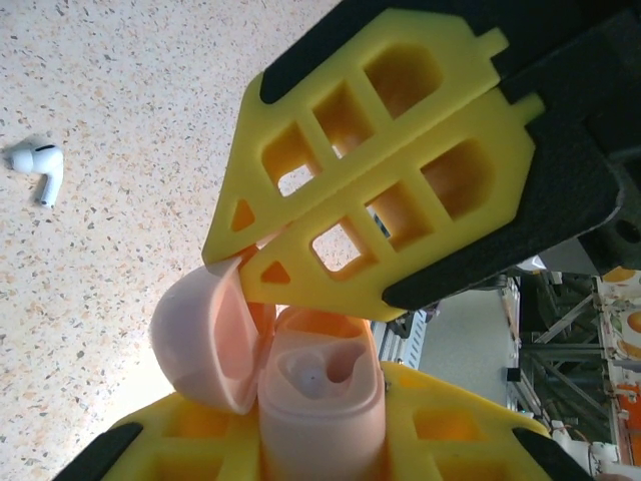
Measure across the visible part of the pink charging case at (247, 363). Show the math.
Real size ≈ 4.1 cm
Edge pixels: (154, 316), (384, 433)
Size in the image = √((384 - 154)² + (433 - 316)²) = 258 px
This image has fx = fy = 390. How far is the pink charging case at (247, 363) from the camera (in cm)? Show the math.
Distance from the camera = focal length × real size / size in the image = 390 × 4.1 / 258 = 6.2 cm
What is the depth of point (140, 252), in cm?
24.3
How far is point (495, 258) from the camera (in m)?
0.062
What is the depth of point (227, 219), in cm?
7.5
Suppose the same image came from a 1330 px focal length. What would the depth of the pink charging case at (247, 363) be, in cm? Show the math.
Distance from the camera = focal length × real size / size in the image = 1330 × 4.1 / 258 = 21.1 cm
